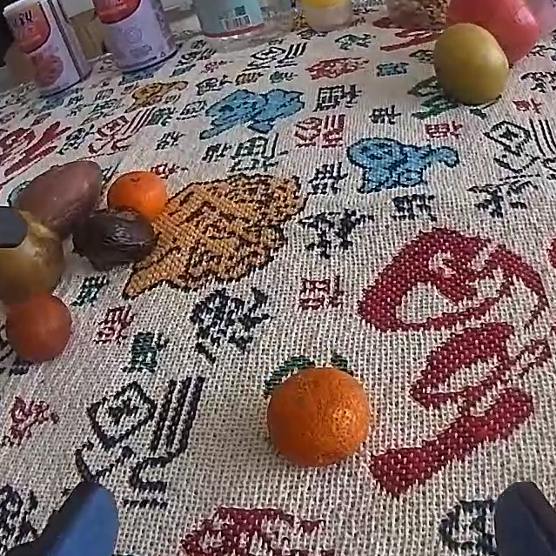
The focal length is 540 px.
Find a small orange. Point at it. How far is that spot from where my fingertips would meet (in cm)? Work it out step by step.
Where the fingertips would meet: at (306, 490), depth ≈ 12.9 cm
Small orange: at (317, 413), depth ≈ 15.9 cm
Ahead = object depth - fingertip depth = 15.9 - 12.9 = 3.0 cm
Right of the fingertips ≈ 0.3 cm
Down from the fingertips ≈ -1.5 cm
Total distance = sqrt(ahead^2 + right^2 + down^2) = sqrt(3.0^2 + 0.3^2 + (-1.5)^2) = 3.4 cm
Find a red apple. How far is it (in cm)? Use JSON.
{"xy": [485, 1], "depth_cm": 29.1}
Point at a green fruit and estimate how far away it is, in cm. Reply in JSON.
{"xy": [471, 63], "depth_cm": 27.6}
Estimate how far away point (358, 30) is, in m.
0.422
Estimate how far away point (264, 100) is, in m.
0.354
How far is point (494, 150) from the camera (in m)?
0.262
